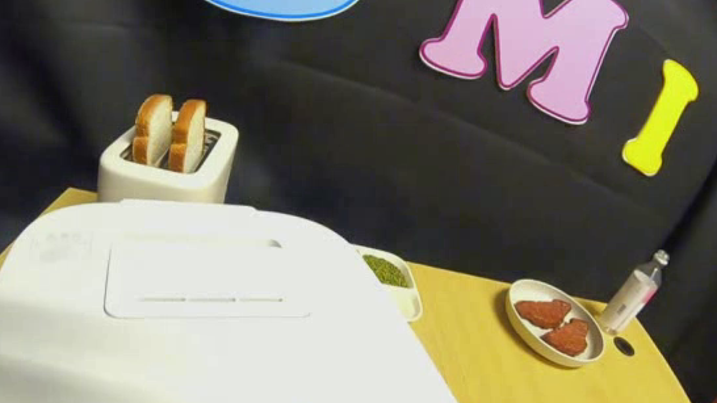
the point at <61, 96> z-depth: 51.8 cm
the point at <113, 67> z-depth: 52.3 cm
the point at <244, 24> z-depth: 54.1 cm
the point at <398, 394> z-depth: 18.1 cm
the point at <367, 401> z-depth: 17.3 cm
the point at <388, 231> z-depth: 76.0 cm
